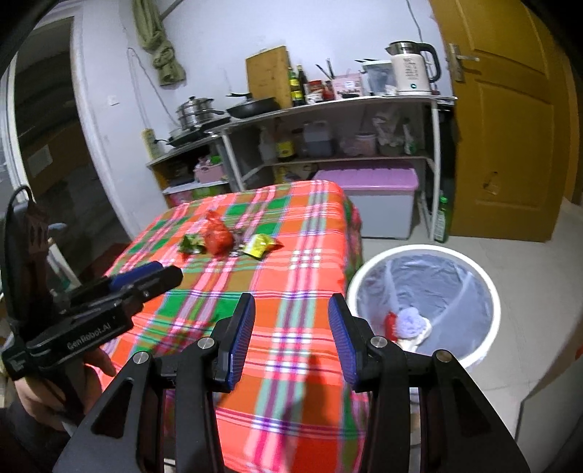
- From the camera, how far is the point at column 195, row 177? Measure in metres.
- 1.344 m
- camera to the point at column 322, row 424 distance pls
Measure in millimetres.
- 147 mm
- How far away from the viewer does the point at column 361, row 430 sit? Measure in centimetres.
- 16.0 cm
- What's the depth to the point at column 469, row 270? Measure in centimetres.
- 28.6 cm
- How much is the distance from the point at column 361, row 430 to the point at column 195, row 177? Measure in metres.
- 1.517 m
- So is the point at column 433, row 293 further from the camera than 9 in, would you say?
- yes
